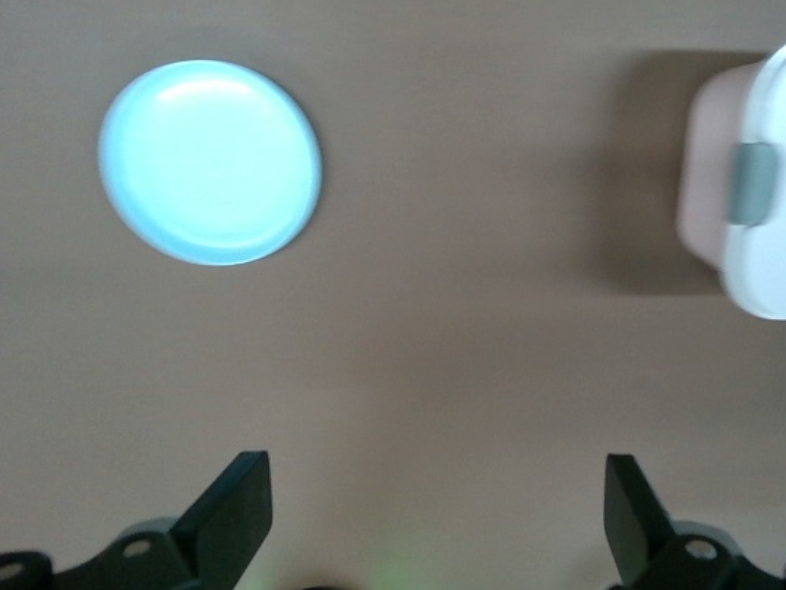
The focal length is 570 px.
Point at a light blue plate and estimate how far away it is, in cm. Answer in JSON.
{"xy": [210, 155], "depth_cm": 52.1}
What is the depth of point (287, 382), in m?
0.605
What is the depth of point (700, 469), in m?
0.714
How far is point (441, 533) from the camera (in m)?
0.690
